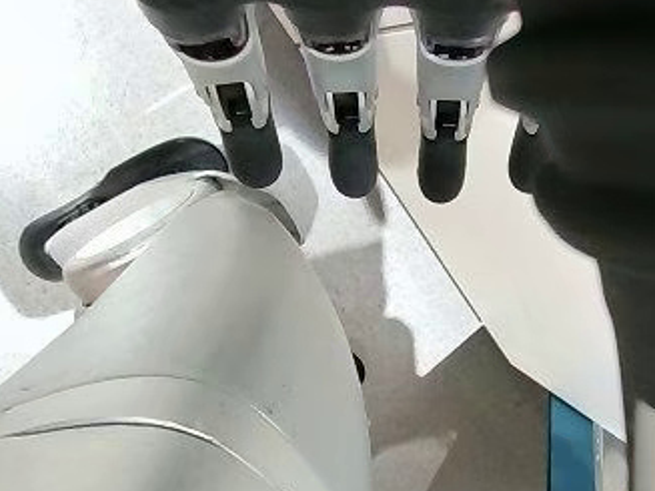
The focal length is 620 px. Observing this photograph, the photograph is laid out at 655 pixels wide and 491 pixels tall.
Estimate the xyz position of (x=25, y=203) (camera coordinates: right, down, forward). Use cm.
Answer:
(-25.0, -3.2, 56.2)

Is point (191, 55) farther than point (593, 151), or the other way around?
point (191, 55)

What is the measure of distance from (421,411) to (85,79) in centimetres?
44.3

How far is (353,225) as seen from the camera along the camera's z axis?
0.609 meters

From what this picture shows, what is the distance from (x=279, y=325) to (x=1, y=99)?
1.484 feet

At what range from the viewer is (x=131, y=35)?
0.548 m

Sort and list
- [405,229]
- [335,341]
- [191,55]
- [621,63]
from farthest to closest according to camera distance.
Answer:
[405,229]
[335,341]
[191,55]
[621,63]

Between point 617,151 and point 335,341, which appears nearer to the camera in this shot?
point 617,151

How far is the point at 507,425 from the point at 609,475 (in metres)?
0.231

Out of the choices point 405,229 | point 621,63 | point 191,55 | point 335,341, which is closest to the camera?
point 621,63

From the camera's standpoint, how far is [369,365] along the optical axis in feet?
2.097

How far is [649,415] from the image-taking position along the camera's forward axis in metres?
0.074

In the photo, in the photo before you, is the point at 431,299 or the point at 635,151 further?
the point at 431,299

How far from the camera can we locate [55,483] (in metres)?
0.121

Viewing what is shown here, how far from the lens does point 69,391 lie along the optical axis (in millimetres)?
148

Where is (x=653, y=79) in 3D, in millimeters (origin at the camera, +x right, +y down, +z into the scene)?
(27, -14, 51)

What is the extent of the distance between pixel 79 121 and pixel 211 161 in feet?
0.360

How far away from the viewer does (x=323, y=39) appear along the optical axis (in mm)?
138

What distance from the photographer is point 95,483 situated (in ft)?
0.400

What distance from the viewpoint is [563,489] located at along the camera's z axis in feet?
1.482

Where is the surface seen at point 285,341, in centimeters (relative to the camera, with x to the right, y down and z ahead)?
(-1.2, 2.8, 18.3)

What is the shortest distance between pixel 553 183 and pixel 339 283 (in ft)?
1.819
